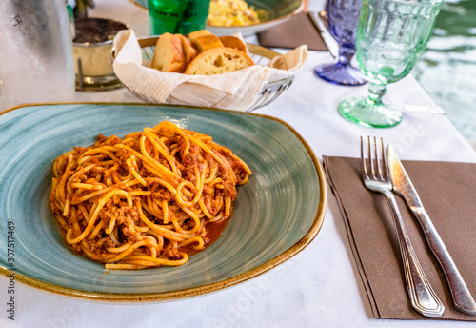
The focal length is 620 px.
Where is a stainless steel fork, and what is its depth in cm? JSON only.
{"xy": [407, 253], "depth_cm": 53.6}
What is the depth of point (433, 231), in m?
0.564
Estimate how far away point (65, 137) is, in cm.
59.0
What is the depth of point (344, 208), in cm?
58.6
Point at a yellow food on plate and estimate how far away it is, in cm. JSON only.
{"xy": [145, 195], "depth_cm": 55.1}
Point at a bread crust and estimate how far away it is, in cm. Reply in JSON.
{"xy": [218, 62], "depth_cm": 69.4}
